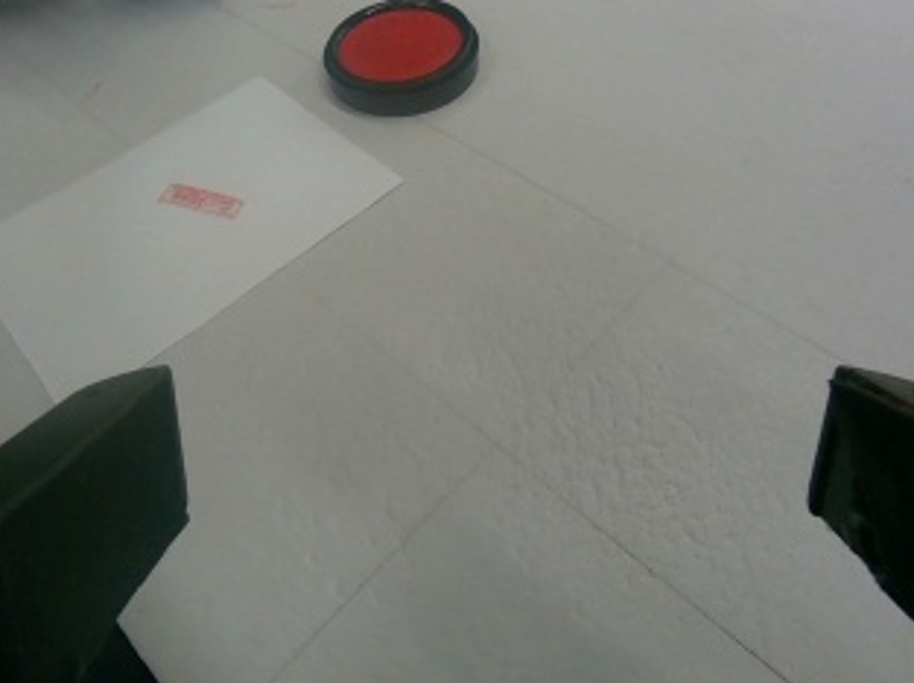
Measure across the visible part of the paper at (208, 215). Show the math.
Real size: about 14.5 cm
Opposite edges: (9, 328), (342, 140)
Size in the image = sqrt((342 - 9)^2 + (328 - 140)^2) = 382 px
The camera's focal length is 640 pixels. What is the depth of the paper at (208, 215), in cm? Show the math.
Distance from the camera = focal length * real size / size in the image = 640 * 14.5 / 382 = 24.3 cm
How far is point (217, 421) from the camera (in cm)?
20.2
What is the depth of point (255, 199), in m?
0.253
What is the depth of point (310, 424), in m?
0.198
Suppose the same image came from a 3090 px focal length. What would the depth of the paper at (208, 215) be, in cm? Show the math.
Distance from the camera = focal length * real size / size in the image = 3090 * 14.5 / 382 = 117.3 cm
